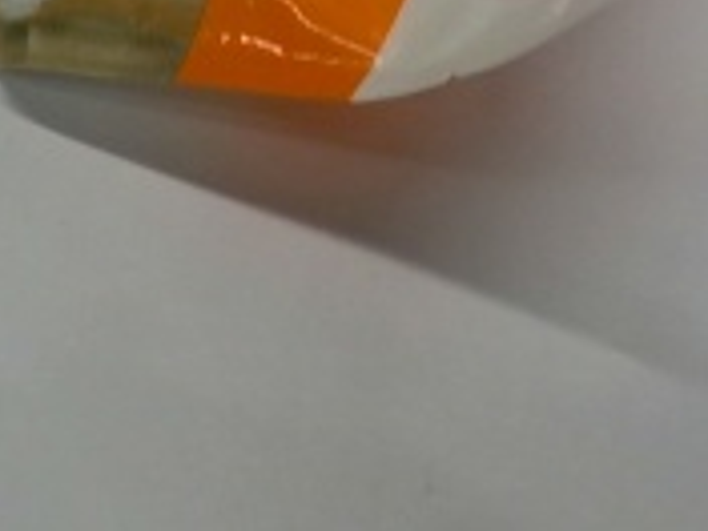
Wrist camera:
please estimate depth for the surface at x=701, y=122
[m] 0.188 metres.
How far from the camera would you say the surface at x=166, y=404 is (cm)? About 15.4 centimetres from the camera.
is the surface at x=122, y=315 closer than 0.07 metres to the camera No.
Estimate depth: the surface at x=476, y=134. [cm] Somewhere near 18.6 centimetres.
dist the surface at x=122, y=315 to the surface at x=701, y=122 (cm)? Approximately 12.5 centimetres.
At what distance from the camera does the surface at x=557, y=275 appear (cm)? Roughly 16.8 centimetres.
